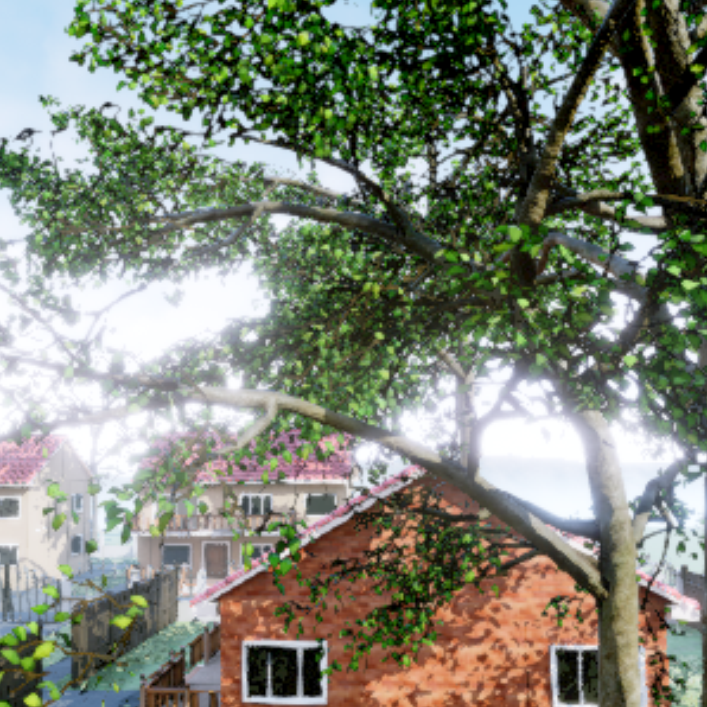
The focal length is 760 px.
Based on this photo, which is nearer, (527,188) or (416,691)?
(527,188)

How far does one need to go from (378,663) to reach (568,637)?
428 centimetres

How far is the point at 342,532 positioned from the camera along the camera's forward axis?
17665 millimetres

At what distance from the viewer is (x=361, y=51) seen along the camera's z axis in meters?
8.22

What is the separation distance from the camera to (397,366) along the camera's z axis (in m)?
12.6

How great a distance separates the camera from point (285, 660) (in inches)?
680

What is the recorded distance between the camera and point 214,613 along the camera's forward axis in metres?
17.2

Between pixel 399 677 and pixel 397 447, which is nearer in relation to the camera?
pixel 397 447

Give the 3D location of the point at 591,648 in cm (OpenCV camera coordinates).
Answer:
(521, 658, 1699)

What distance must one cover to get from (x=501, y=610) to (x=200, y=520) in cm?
3160

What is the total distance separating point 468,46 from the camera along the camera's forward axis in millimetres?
7262

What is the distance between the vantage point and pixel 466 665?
17.1 metres

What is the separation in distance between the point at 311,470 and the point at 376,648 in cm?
2892

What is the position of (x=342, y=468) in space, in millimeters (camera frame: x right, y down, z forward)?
(-825, 7118, 46200)

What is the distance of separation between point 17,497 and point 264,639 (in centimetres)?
3507

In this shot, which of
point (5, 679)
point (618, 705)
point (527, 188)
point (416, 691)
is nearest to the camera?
point (618, 705)

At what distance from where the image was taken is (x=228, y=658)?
17328mm

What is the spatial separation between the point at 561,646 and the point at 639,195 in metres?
14.0

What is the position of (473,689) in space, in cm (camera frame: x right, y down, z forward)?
(263, 758, 1698)

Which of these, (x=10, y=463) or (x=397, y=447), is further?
(x=10, y=463)

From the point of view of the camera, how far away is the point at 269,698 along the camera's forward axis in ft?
56.2

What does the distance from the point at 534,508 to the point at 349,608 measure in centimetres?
995

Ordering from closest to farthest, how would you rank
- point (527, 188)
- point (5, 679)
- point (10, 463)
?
1. point (527, 188)
2. point (5, 679)
3. point (10, 463)
